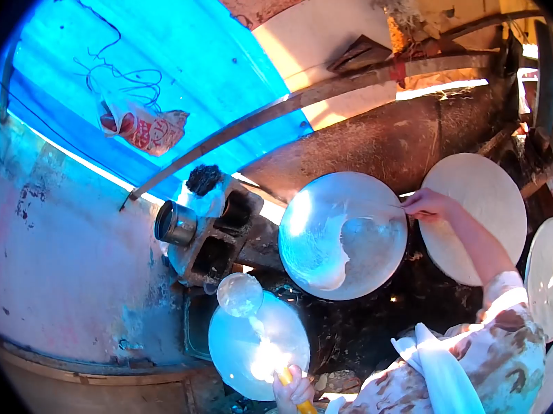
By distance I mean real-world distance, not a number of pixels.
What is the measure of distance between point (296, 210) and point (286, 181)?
0.354m

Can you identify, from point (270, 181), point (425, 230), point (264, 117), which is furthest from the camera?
point (270, 181)

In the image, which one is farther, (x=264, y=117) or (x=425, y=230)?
(x=264, y=117)

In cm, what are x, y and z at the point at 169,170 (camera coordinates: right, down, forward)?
(-45.7, -15.6, 81.7)

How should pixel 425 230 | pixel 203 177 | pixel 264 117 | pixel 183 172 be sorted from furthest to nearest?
pixel 183 172 > pixel 203 177 > pixel 264 117 > pixel 425 230

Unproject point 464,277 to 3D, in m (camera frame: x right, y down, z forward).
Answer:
(0.467, 0.173, 0.347)

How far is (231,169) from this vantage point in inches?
34.30

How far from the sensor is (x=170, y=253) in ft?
2.361

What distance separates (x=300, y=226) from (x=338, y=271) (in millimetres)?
178

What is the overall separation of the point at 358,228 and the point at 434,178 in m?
0.268

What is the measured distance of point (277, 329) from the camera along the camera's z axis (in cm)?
51.4

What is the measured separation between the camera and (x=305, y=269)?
0.569m

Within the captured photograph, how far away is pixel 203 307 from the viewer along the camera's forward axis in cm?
108.5

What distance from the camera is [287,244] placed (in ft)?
2.066

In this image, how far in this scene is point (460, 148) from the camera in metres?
0.664

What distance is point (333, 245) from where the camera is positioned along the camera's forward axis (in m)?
0.548

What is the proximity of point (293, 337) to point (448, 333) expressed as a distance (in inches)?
15.49

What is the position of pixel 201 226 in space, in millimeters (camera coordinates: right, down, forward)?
(-240, 59, 647)

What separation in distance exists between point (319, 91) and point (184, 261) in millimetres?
669

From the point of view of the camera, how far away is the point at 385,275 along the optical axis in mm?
464

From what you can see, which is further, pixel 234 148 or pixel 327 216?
pixel 234 148

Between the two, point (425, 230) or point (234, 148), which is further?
point (234, 148)

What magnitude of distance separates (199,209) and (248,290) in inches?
13.33
